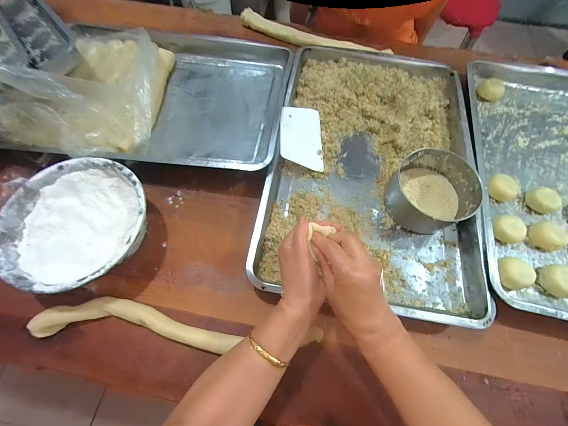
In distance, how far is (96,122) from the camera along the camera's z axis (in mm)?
491

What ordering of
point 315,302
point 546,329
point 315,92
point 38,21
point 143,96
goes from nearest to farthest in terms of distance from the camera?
point 315,302
point 546,329
point 143,96
point 315,92
point 38,21

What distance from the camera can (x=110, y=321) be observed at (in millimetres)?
415

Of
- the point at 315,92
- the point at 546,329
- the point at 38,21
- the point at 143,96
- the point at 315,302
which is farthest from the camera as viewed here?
the point at 38,21

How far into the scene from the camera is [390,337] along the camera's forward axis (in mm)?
291

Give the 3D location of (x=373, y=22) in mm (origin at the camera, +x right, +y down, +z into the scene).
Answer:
(250, -530, 689)

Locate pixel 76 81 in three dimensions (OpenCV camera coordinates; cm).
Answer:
(-37.8, -24.0, 45.3)

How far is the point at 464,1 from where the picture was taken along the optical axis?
3.702 feet

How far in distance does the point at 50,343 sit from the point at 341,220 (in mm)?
527

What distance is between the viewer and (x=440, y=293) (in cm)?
42.7

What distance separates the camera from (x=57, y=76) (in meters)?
0.430

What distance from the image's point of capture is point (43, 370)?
1.254ft

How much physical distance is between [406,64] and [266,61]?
349mm

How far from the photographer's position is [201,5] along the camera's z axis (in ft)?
4.441

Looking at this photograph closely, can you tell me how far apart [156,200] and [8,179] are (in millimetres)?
347

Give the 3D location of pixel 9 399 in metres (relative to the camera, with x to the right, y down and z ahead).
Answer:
(-1.038, 0.705, 0.939)

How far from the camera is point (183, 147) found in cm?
54.8

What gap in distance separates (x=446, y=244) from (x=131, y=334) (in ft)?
1.890

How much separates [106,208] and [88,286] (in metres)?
0.141

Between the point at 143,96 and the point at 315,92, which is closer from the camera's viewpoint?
the point at 143,96

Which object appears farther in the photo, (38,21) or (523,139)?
(38,21)

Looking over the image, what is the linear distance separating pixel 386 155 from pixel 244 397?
0.496 m

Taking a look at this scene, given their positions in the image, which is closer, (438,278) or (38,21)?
(438,278)
